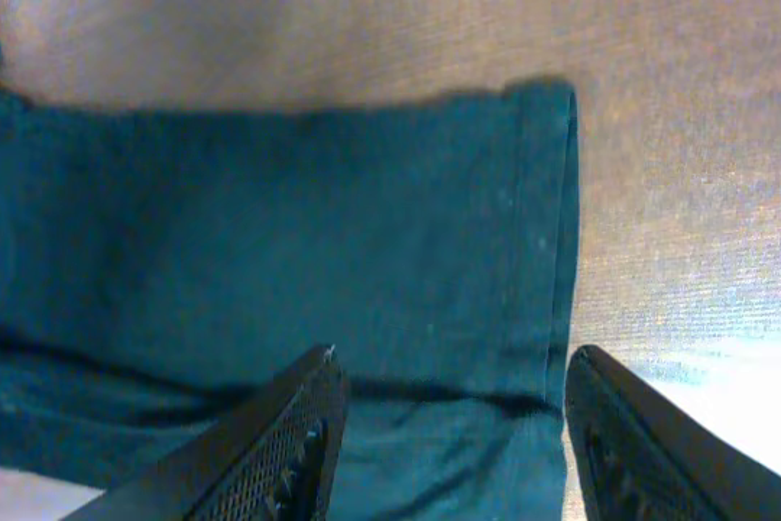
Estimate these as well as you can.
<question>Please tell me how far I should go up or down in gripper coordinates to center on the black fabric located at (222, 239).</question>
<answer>Go 39 mm down.</answer>
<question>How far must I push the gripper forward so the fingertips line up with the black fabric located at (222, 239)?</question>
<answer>198 mm ahead.</answer>
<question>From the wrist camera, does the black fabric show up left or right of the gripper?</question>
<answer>The answer is left.</answer>
